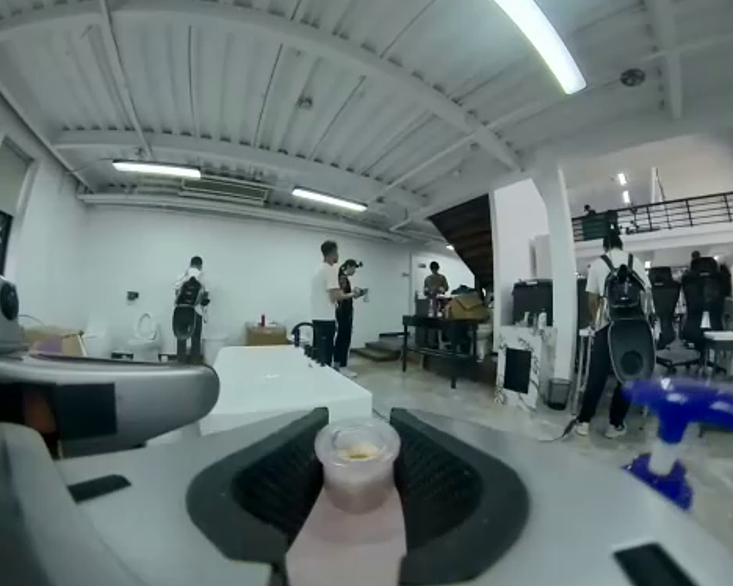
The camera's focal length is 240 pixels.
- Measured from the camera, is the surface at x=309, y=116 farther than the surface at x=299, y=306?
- no
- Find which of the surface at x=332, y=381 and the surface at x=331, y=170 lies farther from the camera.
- the surface at x=331, y=170
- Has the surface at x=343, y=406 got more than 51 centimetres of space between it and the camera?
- yes
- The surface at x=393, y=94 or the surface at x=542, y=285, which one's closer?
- the surface at x=393, y=94
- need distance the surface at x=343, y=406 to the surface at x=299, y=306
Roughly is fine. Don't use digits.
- three hundred sixty-four centimetres
